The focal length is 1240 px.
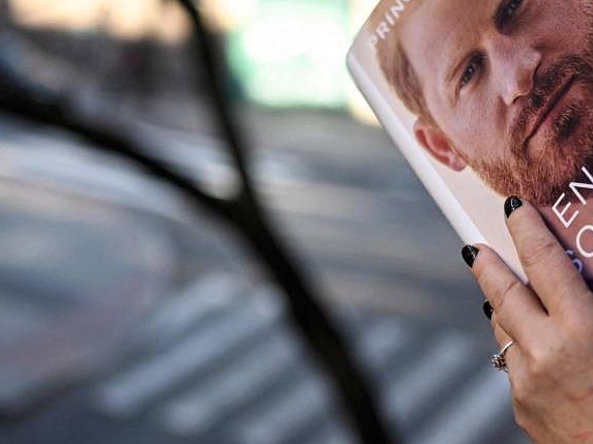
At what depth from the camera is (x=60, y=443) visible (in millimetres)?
15572

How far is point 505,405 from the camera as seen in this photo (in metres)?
16.9

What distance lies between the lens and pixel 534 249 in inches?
62.5

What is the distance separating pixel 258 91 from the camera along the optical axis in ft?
121

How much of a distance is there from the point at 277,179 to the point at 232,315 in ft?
29.1

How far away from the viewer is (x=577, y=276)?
154 cm

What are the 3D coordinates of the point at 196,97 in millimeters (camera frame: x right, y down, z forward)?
(-3038, -3780, 37417)

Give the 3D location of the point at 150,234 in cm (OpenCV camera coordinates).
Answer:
(-293, 25, 2493)

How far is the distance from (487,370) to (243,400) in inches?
148

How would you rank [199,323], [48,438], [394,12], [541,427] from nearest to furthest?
[541,427] < [394,12] < [48,438] < [199,323]

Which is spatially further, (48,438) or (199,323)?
(199,323)

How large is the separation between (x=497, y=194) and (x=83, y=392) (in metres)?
15.9

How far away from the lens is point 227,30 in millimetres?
36756

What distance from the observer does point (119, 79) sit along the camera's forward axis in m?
37.0

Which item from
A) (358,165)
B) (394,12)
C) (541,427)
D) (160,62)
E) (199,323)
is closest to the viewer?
(541,427)

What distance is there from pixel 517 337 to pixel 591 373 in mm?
104

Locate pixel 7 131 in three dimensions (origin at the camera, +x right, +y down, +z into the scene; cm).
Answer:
(-749, -234, 3204)

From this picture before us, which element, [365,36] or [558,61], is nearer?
[558,61]

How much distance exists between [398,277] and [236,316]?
3453mm

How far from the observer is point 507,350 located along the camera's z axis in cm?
161

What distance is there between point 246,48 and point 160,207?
439 inches

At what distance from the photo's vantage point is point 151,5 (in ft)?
121
